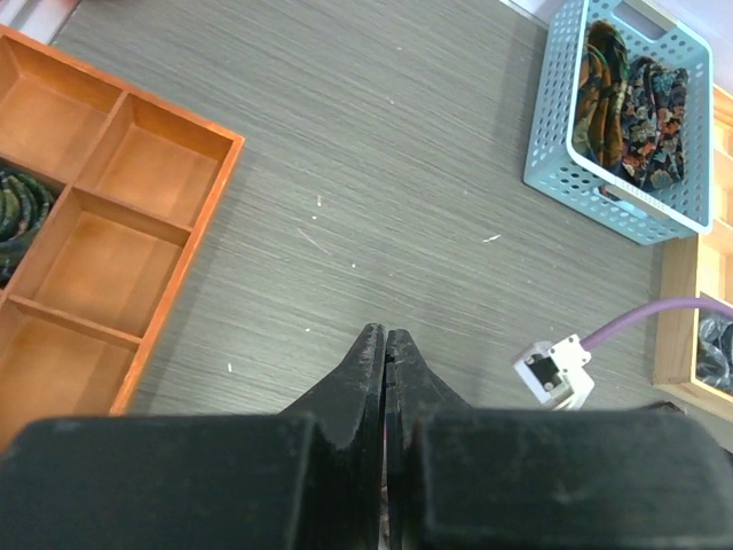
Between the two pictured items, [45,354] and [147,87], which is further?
[147,87]

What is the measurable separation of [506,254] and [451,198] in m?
0.083

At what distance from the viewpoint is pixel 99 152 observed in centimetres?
36.3

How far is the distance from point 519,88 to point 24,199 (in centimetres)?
51.3

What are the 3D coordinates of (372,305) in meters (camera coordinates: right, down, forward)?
(0.006, 0.027, 0.447)

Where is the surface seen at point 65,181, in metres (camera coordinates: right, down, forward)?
(-0.200, -0.062, 0.339)

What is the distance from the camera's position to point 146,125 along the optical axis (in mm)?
406

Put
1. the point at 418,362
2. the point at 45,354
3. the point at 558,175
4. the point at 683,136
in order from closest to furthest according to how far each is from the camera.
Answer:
the point at 418,362 < the point at 45,354 < the point at 558,175 < the point at 683,136

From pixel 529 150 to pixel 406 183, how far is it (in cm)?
16.5

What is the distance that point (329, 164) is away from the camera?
1.537ft

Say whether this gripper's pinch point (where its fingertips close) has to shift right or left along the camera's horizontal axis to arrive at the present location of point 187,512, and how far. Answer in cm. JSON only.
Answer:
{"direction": "left", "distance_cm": 1.6}

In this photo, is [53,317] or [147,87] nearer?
[53,317]

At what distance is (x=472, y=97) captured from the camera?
0.557 m

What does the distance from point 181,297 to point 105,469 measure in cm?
38.1

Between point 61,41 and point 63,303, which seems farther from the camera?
point 61,41

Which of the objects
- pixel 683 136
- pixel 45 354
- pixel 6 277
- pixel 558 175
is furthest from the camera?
pixel 683 136

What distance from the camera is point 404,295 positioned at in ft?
1.511

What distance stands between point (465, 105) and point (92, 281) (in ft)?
1.341

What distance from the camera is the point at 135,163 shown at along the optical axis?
40.4 centimetres

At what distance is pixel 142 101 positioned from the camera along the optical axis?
0.376 meters

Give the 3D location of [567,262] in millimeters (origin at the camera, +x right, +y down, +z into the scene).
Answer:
(225, -14, 542)

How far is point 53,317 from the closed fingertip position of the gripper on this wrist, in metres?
0.275

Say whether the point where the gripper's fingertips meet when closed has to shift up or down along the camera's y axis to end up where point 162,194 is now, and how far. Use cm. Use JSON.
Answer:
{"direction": "up", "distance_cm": 8.4}

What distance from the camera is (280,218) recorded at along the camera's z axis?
1.435 feet

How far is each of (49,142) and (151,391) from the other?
0.668ft

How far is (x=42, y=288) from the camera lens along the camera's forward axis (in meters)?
0.357

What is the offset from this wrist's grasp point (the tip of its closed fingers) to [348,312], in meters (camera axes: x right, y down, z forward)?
(-0.020, 0.014, 0.288)
